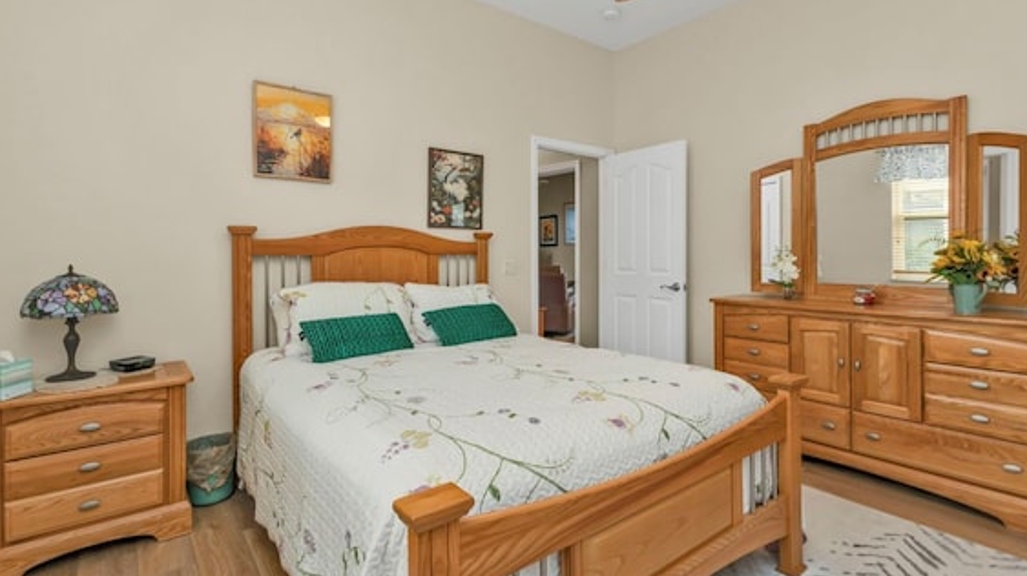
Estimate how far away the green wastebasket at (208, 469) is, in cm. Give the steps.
Edge pixels: (210, 434), (211, 506)
Physical span ≈ 34.3 cm
Apparent span = √((211 − 210)² + (506 − 434)²) = 72 px
Focal length ≈ 530 px
Distance = focal length × physical span / apparent span = 530 × 34.3 / 72 = 252.5 cm
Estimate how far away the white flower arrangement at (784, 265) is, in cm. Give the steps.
Edge pixels: (784, 247), (784, 288)
Physical span ≈ 25.6 cm
Apparent span = 288 − 247 = 41 px
Distance = focal length × physical span / apparent span = 530 × 25.6 / 41 = 330.9 cm
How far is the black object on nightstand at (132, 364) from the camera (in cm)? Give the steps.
Edge pixels: (108, 367), (156, 360)
Physical span ≈ 21.0 cm
Apparent span = √((156 − 108)² + (367 − 360)²) = 49 px
Distance = focal length × physical span / apparent span = 530 × 21.0 / 49 = 227.1 cm
